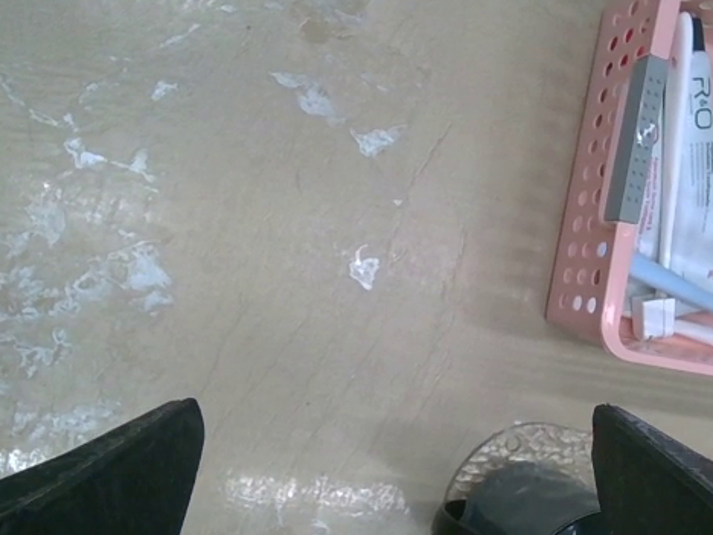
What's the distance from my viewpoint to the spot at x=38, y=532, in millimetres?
That's 89 millimetres.
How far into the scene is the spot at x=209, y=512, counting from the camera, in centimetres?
Close to 34.8 centimetres.
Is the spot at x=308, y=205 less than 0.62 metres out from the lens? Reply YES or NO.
YES.
